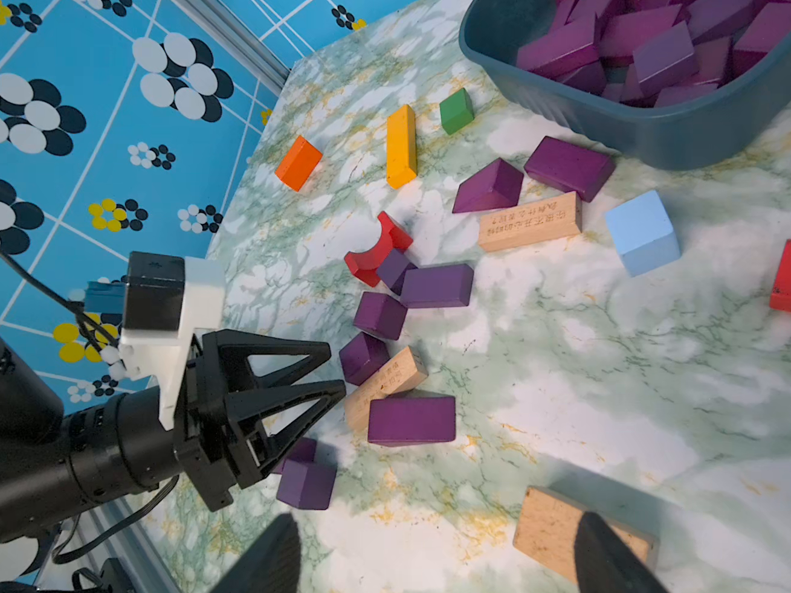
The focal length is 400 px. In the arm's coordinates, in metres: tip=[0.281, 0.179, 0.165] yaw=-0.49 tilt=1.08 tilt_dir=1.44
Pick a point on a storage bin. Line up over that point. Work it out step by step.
Storage bin: pixel (701, 132)
Where the gripper would land: (594, 543)
Gap right in the image ≈ 0.098 m
Gap up in the image ≈ 0.173 m
Image right, in the arm's axes = (cos(yaw), sin(yaw)) = (cos(-0.49), sin(-0.49)) = (0.882, -0.471)
Image up, in the arm's axes = (-sin(yaw), cos(yaw)) = (0.471, 0.882)
Move = gap right · image right + gap up · image up = 0.098 · (0.882, -0.471) + 0.173 · (0.471, 0.882) = (0.168, 0.106) m
Goal = tip + move = (0.281, 0.179) + (0.168, 0.106) = (0.449, 0.285) m
Distance to move = √(0.168² + 0.106²) = 0.199 m
Lined up before moving (within 0.02 m)? 0.199 ≥ 0.02, so no
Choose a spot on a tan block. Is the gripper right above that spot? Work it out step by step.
Tan block: pixel (546, 526)
Where the gripper would land: (594, 543)
Gap right in the image ≈ -0.014 m
Gap up in the image ≈ 0.006 m
Image right, in the arm's axes = (cos(yaw), sin(yaw)) = (cos(-0.49), sin(-0.49)) = (0.882, -0.471)
Image up, in the arm's axes = (-sin(yaw), cos(yaw)) = (0.471, 0.882)
Move = gap right · image right + gap up · image up = -0.014 · (0.882, -0.471) + 0.006 · (0.471, 0.882) = (-0.010, 0.012) m
Goal = tip + move = (0.281, 0.179) + (-0.010, 0.012) = (0.271, 0.191) m
Distance to move = √((-0.010)² + 0.012²) = 0.016 m
Lined up (within 0.02 m)? 0.016 < 0.02, so yes
